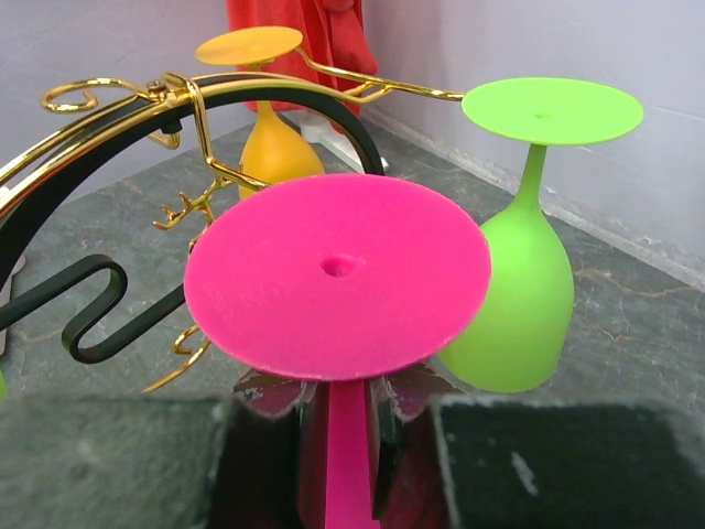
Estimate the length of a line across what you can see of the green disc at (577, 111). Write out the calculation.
Physical size: about 7.4 cm
Edge pixels: (464, 111), (642, 111)
Apparent size = 642 - 464 = 178 px
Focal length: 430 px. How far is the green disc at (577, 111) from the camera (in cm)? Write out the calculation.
Depth = focal length * physical size / apparent size = 430 * 7.4 / 178 = 17.9 cm
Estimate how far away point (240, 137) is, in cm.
75.3
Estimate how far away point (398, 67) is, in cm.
62.8
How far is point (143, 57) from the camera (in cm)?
69.4
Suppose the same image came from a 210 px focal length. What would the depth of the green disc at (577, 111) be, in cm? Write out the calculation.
Depth = focal length * physical size / apparent size = 210 * 7.4 / 178 = 8.7 cm
